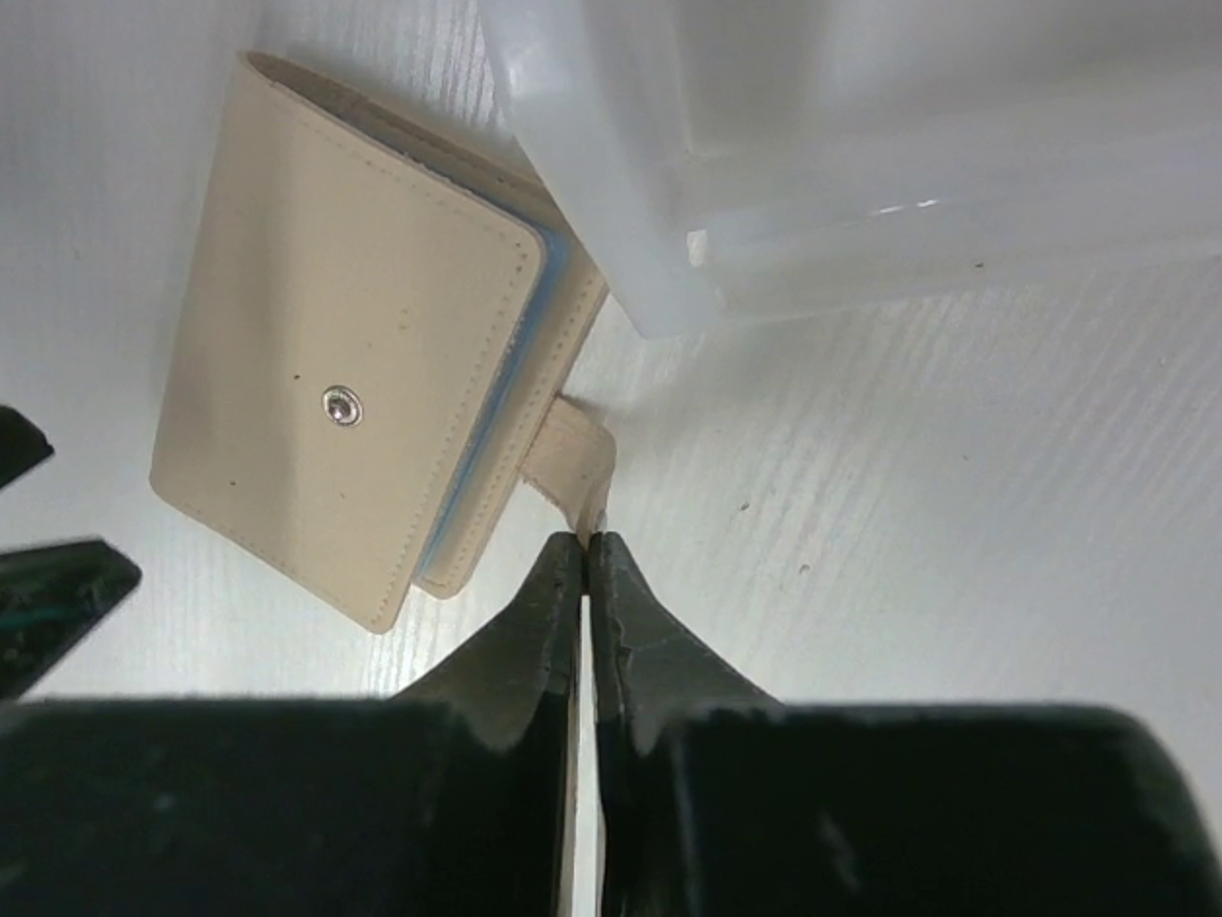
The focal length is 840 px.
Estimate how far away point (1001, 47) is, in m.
0.144
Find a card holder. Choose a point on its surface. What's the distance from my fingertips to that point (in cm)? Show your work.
Where the fingertips would meet: pixel (584, 547), depth ~ 15.0 cm
Card holder: pixel (394, 298), depth ~ 16.0 cm
Forward = object depth - fingertip depth = 16.0 - 15.0 = 1.0 cm
Right of the fingertips ~ -3.6 cm
Down from the fingertips ~ -4.6 cm
Total distance = sqrt(forward**2 + right**2 + down**2) = sqrt(1.0**2 + (-3.6)**2 + (-4.6)**2) = 5.9 cm
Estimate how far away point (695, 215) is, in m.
0.166
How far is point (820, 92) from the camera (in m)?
0.152
